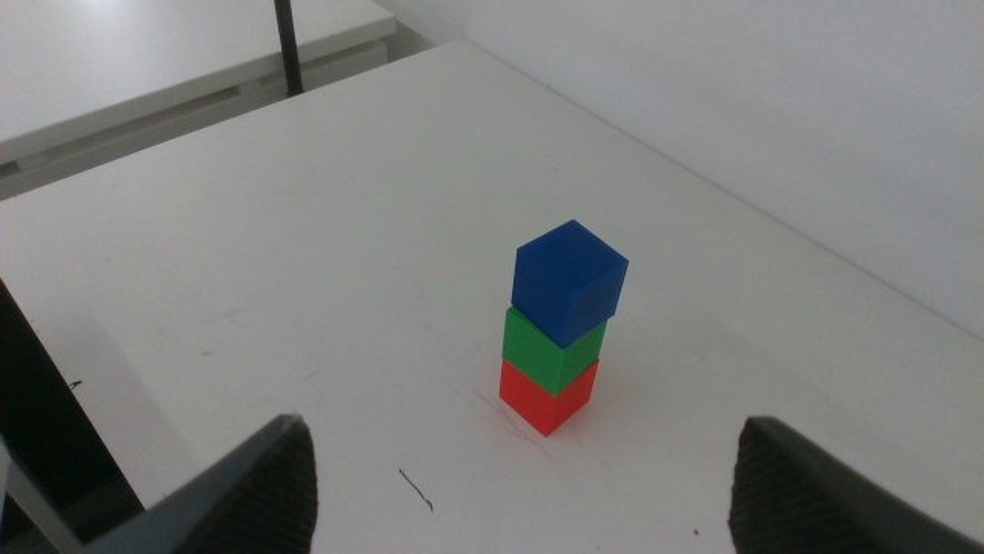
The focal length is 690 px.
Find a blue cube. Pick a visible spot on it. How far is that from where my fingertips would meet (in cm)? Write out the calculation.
Where the fingertips would meet: at (531, 462), depth ≈ 11.9 cm
Blue cube: at (569, 277), depth ≈ 41.8 cm
Forward = object depth − fingertip depth = 41.8 − 11.9 = 29.9 cm
Right of the fingertips ≈ 4.0 cm
Down from the fingertips ≈ -3.1 cm
Straight-line distance = √(forward² + right² + down²) = √(29.9² + 4.0² + (-3.1)²) = 30.3 cm
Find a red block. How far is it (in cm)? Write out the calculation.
Location: (545, 410)
Opposite edges: (501, 398), (589, 398)
Apparent span = 589 − 501 = 88 px
Actual span ≈ 6.6 cm
Distance = focal length × actual span ÷ apparent span = 690 × 6.6 ÷ 88 = 51.8 cm
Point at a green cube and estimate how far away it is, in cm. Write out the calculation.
Location: (551, 363)
Opposite edges: (504, 346), (593, 361)
Apparent span = √((593 − 504)² + (361 − 346)²) = 90 px
Actual span ≈ 6.3 cm
Distance = focal length × actual span ÷ apparent span = 690 × 6.3 ÷ 90 = 48.3 cm
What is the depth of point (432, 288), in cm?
61.1
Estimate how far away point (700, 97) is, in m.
0.71
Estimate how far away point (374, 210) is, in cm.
67.7
